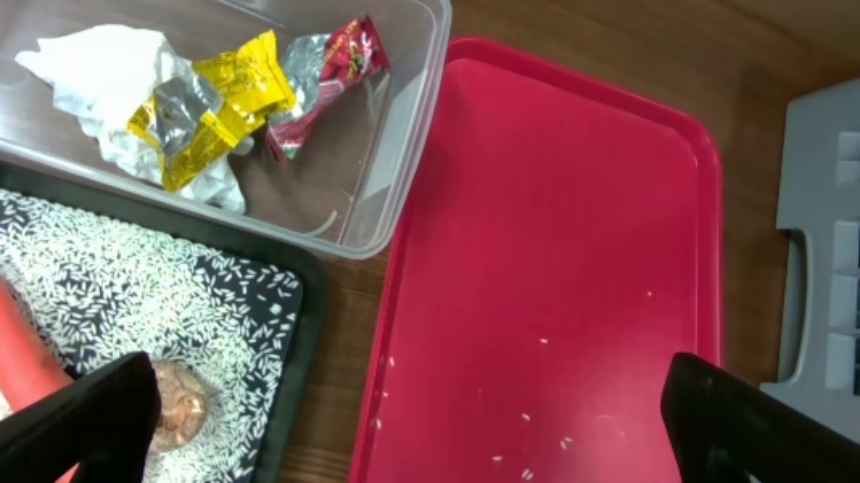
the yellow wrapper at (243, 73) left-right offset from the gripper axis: left 11 cm
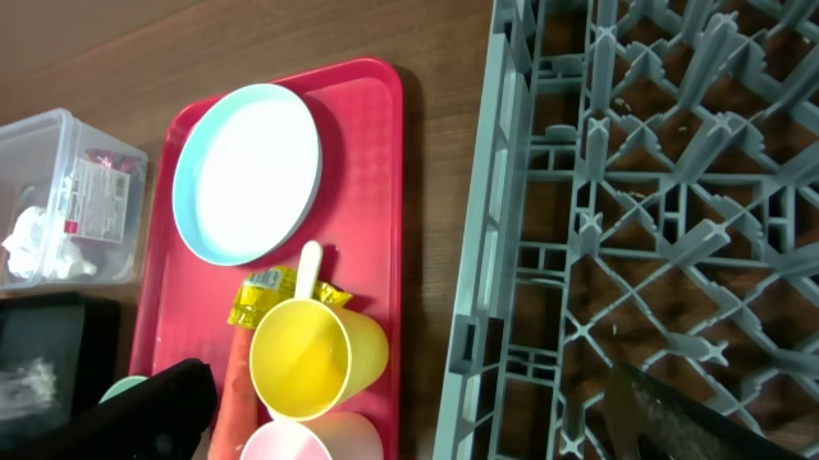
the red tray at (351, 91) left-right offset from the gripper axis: left 5 cm
